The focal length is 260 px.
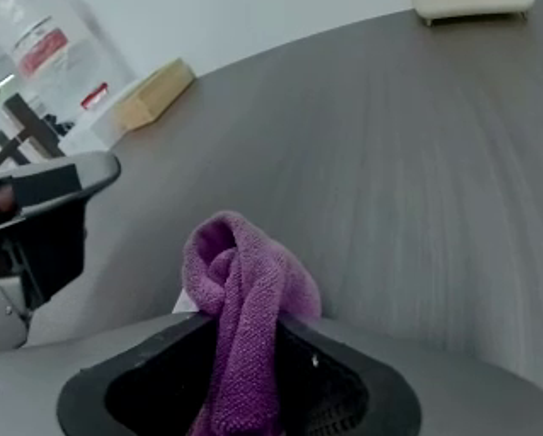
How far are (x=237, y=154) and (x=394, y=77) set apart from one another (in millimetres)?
222

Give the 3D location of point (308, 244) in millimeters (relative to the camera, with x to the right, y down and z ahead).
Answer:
(28, 20, 191)

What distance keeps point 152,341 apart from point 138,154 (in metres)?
0.49

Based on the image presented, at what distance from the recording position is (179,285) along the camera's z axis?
213 mm

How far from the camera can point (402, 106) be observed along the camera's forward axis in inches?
9.55

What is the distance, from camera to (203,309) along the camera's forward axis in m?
0.10

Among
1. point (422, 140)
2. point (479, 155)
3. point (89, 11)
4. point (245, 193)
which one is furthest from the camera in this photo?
point (89, 11)

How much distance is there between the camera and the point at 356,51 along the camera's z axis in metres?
0.37

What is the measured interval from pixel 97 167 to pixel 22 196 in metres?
0.05

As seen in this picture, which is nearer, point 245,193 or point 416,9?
point 245,193

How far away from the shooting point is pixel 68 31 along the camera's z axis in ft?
1.59

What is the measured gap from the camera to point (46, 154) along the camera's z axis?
1594 millimetres

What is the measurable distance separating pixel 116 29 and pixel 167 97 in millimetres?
347

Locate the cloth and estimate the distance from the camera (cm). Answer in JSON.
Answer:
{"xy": [242, 319], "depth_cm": 9.6}

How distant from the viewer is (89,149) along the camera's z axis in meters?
0.65

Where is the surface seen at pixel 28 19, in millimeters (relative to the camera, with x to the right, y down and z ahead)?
(-667, -538, 393)

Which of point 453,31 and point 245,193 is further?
point 453,31

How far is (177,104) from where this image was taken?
0.59m
